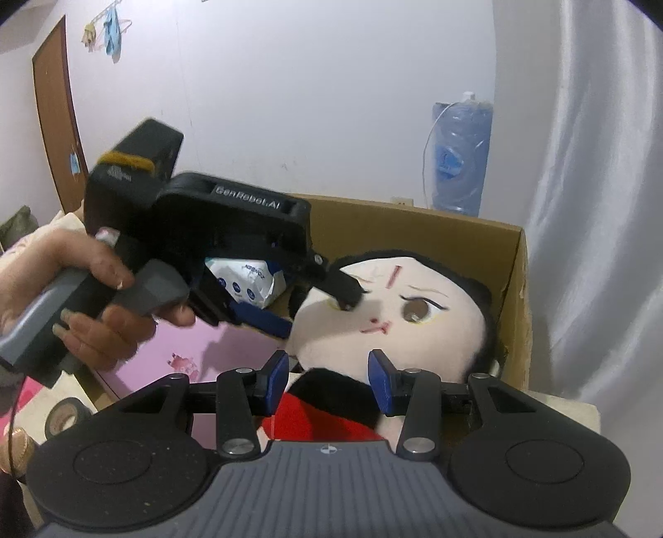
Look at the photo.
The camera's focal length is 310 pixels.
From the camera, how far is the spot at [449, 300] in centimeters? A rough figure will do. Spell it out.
eighteen centimetres
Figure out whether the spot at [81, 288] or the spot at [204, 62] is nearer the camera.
the spot at [81, 288]
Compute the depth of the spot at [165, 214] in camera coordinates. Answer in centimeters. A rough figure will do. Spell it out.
sixteen centimetres
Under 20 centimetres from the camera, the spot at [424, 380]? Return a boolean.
true
